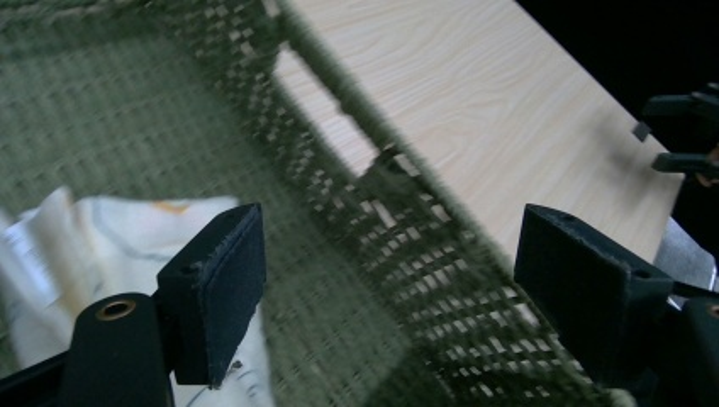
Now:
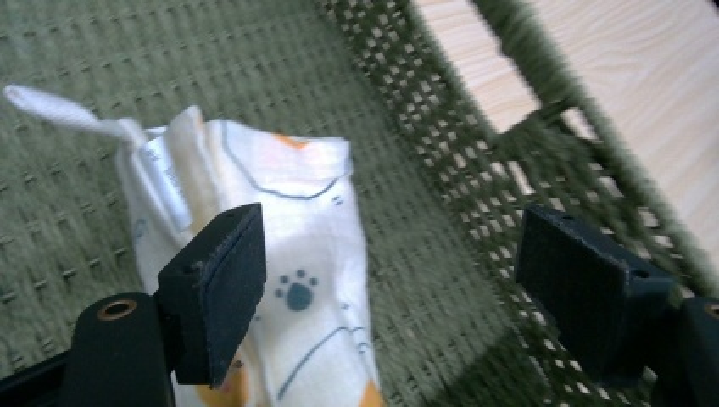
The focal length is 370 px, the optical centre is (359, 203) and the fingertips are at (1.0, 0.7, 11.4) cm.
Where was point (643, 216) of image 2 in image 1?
[463, 233]
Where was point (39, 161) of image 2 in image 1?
out of view
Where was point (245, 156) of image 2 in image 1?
[120, 227]
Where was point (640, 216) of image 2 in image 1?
[461, 233]
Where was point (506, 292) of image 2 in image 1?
[402, 316]
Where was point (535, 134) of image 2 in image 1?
[381, 176]
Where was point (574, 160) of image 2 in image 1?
[411, 194]
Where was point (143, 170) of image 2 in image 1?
[4, 255]
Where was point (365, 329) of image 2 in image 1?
[258, 371]
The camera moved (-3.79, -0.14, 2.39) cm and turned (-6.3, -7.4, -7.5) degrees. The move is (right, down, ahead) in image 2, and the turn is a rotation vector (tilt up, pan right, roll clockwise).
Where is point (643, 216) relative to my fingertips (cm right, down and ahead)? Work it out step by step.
Same point in image 1: (463, 233)
Lens distortion: small
Without the rotation = (463, 233) rotated by (6.3, 7.4, 7.5) degrees = (514, 210)
Disparity in x = 514 - 643 = -129 px
Pixels from centre = 514 - 359 = 155 px
Depth = (focal length × move right - pixels from centre × move ahead) / disparity = (370 × (-3.79) - 155 × 2.39) / (-129) = (-1402.3 - 370.45) / (-129) = -1772.75 / (-129) = 13.7 cm
Right of the camera ≈ 10.7 cm
Down from the camera ≈ 0.5 cm
From the fingertips = (right, down, depth) - fingertips = (10.7, 0.5, 13.7) - (1.0, 0.7, 11.4) = (9.7, -0.2, 2.3) cm
Between the fingers? no
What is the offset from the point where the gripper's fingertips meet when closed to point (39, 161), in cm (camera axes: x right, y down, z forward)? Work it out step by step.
Same point in image 1: out of view, so can't triangulate
Estimated depth ≈ 17.4 cm
Right of the camera ≈ -15.2 cm
Down from the camera ≈ -2.0 cm
From the fingertips = (right, down, depth) - fingertips = (-15.2, -2.0, 17.4) - (1.0, 0.7, 11.4) = (-16.2, -2.7, 6.0) cm
Between the fingers? no
